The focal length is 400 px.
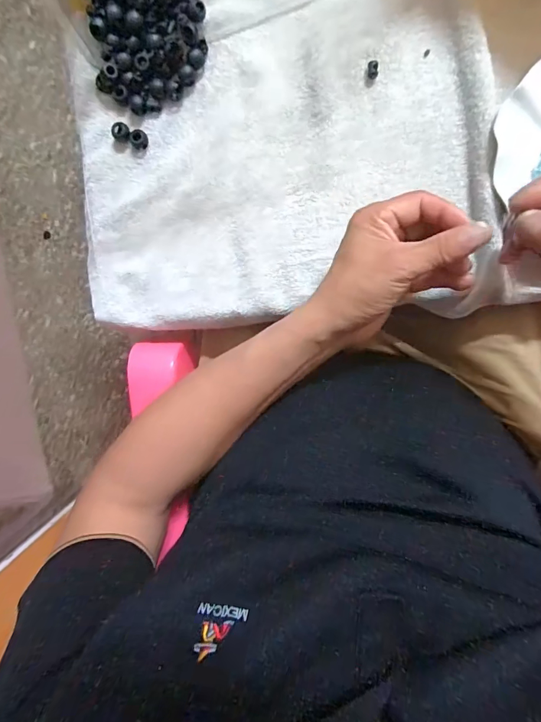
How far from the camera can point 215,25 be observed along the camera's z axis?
341mm

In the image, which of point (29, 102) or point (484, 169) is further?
point (29, 102)

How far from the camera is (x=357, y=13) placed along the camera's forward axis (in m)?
0.339

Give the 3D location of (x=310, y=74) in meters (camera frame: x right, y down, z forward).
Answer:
(0.035, -0.244, 0.345)

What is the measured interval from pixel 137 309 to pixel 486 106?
34.6 cm

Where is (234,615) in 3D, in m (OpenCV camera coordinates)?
(-0.019, 0.136, 0.216)

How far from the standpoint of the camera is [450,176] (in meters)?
0.351

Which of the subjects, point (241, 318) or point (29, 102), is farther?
point (29, 102)

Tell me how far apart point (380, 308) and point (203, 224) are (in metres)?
0.181

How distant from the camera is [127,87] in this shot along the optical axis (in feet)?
1.142

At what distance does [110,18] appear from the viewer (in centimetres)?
32.7

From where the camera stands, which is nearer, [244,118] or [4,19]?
[244,118]

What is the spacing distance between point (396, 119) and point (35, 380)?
34.99 inches

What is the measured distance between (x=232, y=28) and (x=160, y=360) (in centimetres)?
29.5

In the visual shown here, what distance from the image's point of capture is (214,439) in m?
0.338

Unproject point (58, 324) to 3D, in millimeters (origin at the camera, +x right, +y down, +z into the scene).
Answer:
(-487, -85, 928)

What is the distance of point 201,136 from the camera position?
358 millimetres

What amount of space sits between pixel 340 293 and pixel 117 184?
23.2 cm

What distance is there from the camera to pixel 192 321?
38.4 centimetres

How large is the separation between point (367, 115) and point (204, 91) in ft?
0.471

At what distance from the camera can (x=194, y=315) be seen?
14.97 inches
